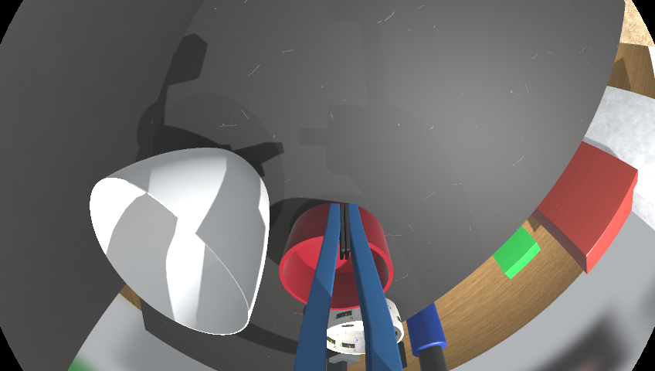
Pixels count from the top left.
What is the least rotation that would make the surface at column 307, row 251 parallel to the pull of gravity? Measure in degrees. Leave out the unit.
90

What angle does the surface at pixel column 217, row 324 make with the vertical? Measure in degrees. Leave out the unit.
1

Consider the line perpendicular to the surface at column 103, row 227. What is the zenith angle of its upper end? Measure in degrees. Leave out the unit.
89

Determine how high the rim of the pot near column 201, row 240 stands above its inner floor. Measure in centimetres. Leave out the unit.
14

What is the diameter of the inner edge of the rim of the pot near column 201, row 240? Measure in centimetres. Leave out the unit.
17

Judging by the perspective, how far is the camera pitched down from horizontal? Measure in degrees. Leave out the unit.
65

